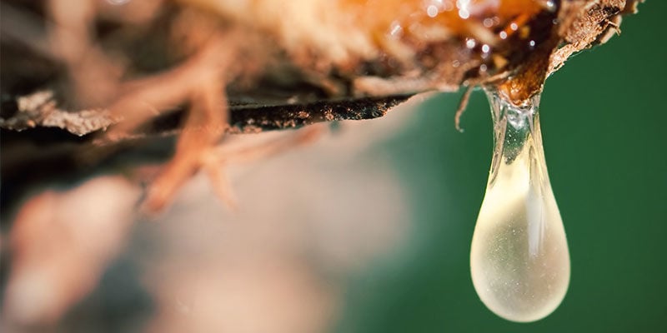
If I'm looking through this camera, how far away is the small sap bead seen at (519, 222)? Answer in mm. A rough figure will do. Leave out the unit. 53
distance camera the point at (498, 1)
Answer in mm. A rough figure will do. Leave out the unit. 37
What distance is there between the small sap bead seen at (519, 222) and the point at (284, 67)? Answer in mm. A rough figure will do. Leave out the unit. 24
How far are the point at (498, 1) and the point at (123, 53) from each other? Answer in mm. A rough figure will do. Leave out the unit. 18
